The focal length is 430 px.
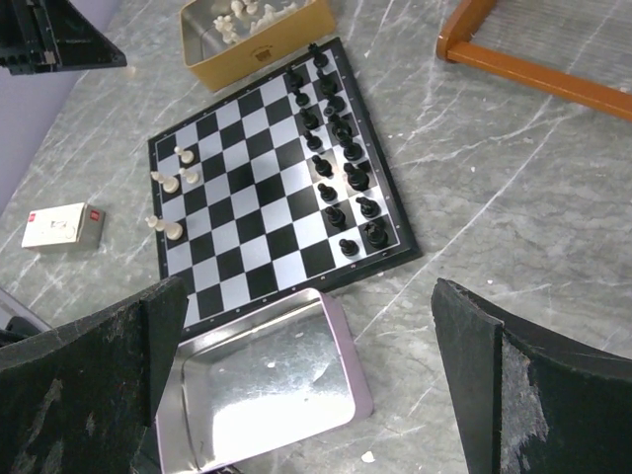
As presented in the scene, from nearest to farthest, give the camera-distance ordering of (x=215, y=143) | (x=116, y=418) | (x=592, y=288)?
(x=116, y=418), (x=592, y=288), (x=215, y=143)

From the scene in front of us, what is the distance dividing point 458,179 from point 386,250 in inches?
3.83

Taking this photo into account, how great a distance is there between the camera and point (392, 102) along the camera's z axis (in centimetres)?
45.6

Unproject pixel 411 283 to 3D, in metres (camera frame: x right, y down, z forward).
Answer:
(0.087, 0.043, 0.390)

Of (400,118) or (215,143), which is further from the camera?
(215,143)

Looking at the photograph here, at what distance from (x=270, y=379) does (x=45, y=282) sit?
0.38 meters

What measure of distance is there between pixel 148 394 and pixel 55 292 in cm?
55.5

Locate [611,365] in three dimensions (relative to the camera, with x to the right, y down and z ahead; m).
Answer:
(0.048, 0.021, 0.068)

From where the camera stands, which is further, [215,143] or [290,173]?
[215,143]

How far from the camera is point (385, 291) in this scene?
1.305ft

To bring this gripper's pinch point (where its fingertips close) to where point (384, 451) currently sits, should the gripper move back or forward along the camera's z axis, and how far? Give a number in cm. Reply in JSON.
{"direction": "forward", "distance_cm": 20.7}

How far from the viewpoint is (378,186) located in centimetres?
41.4

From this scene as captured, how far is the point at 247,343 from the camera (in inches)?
17.15

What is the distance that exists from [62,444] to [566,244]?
1.213ft

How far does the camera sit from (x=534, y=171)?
375 millimetres

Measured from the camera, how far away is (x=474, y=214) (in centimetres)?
38.6

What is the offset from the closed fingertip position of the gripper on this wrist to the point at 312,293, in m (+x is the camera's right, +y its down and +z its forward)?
(0.000, 0.034, 0.242)

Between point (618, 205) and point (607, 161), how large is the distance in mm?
41

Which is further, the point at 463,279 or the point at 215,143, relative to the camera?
the point at 215,143

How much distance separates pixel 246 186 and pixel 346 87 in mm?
154

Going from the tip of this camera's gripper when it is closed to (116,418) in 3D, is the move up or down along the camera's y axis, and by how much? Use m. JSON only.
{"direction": "down", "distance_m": 0.025}

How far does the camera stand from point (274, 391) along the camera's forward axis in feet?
1.34

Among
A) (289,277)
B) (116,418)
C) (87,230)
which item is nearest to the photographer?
(116,418)

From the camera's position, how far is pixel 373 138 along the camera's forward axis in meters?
0.43

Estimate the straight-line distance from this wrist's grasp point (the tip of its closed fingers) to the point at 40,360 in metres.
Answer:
0.09

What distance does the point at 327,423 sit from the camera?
1.244 ft

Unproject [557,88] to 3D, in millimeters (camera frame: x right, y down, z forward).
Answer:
(212, -130, 368)
